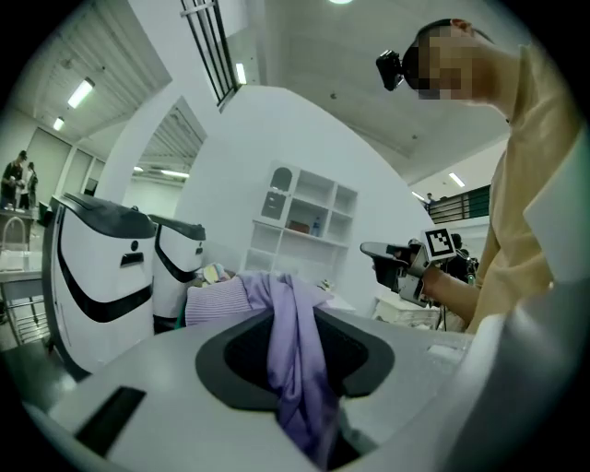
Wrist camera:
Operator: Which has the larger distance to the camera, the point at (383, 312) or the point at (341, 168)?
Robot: point at (341, 168)
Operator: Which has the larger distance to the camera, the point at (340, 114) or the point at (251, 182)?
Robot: point at (340, 114)
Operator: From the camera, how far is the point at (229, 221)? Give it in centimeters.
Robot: 159
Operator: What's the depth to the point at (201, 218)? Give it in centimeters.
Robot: 156
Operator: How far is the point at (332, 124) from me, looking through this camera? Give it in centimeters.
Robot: 180
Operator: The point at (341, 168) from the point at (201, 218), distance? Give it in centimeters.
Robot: 197
